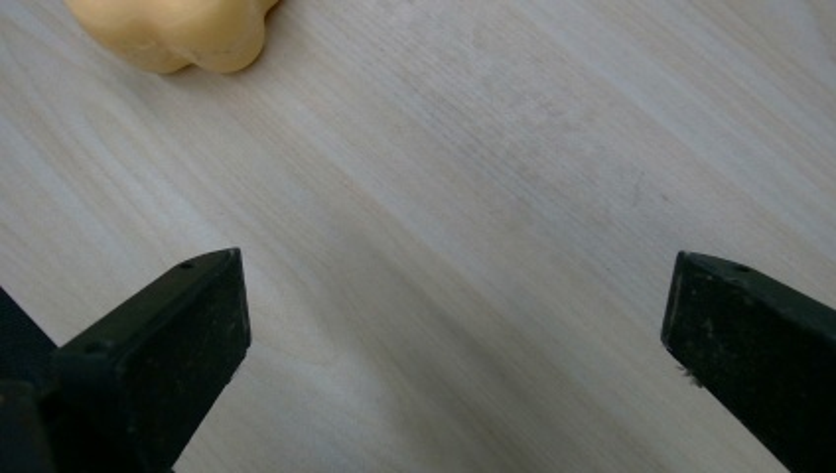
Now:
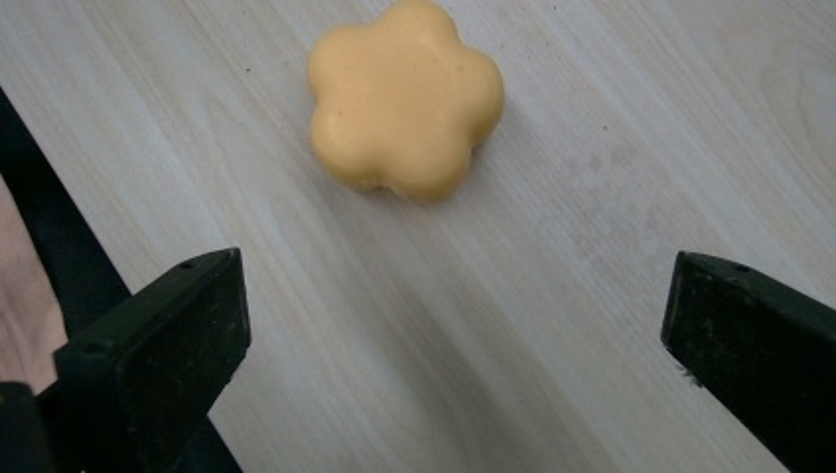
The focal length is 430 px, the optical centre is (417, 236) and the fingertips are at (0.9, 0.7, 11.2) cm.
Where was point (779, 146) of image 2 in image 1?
out of view
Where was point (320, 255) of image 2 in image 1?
[143, 152]
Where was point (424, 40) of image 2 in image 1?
out of view
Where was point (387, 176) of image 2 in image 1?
[157, 30]
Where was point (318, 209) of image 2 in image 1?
[132, 106]
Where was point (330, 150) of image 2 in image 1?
[85, 12]
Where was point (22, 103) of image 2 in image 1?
out of view
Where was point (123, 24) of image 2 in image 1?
out of view
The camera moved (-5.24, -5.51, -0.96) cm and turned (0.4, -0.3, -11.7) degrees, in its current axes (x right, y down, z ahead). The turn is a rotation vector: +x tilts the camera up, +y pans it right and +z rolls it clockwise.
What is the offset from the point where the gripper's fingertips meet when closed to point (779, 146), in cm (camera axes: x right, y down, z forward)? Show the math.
In image 1: out of view, so can't triangulate
Depth by eye ~ 16.1 cm
Right of the camera = (x - centre x) * depth / focal length = (779 - 417) * 16.1 / 430 = 13.6 cm
Down from the camera = (y - centre y) * depth / focal length = (146 - 236) * 16.1 / 430 = -3.4 cm
From the fingertips = (right, down, depth) - fingertips = (13.6, -3.4, 16.1) - (0.9, 0.7, 11.2) = (12.7, -4.1, 4.9) cm
If I closed now, would that point be between the fingertips? no
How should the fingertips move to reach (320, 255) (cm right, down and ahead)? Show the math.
In image 1: (143, 152)
Lens distortion: small
Without the rotation = (143, 152) rotated by (-0.4, 0.3, 11.7) degrees = (169, 102)
Shift in y = 102 - 255 = -153 px
Pixels from centre = 102 - 236 = -134 px
Depth = (focal length * move down - pixels from centre * move ahead) / shift = (430 * (-5.51) - (-134) * (-0.96)) / (-153) = (-2369.3 - 128.64) / (-153) = -2497.94 / (-153) = 16.3 cm
Right of the camera = (x - centre x) * depth / focal length = (320 - 417) * 16.3 / 430 = -3.7 cm
Down from the camera = (y - centre y) * depth / focal length = (255 - 236) * 16.3 / 430 = 0.7 cm
From the fingertips = (right, down, depth) - fingertips = (-3.7, 0.7, 16.3) - (0.9, 0.7, 11.2) = (-4.6, 0.0, 5.1) cm
If I closed now, would that point be between the fingertips? no
